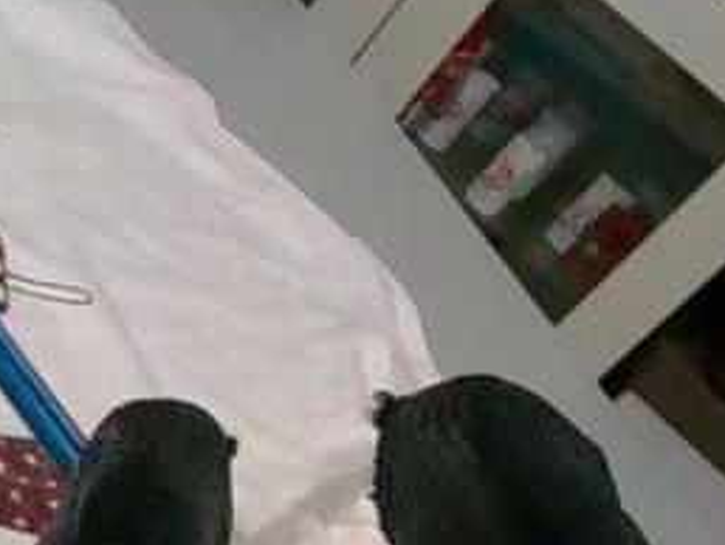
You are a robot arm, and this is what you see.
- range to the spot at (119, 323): 36 cm
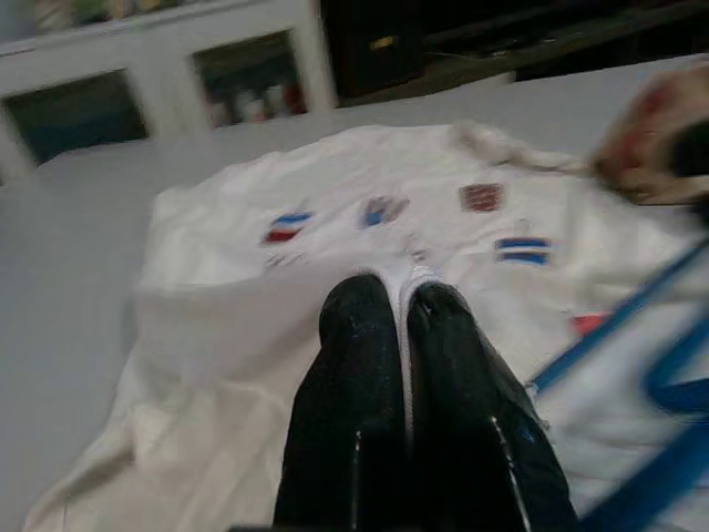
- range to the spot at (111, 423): 23 cm
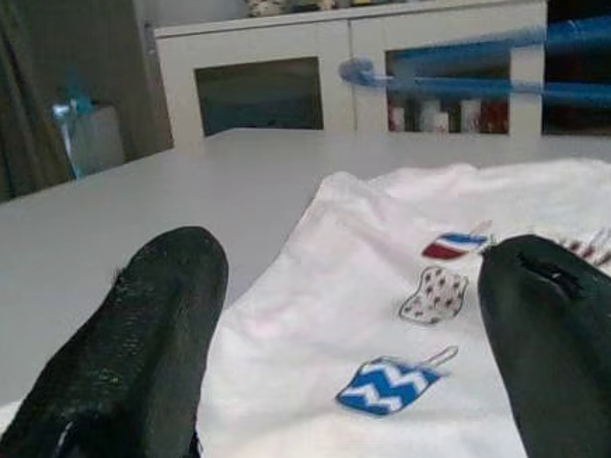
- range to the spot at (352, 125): 117 cm
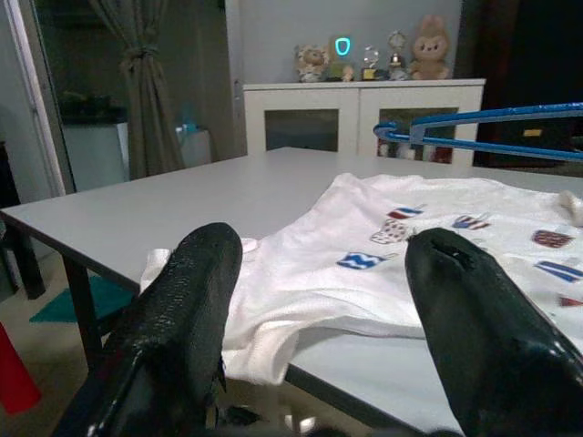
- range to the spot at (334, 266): 34 cm
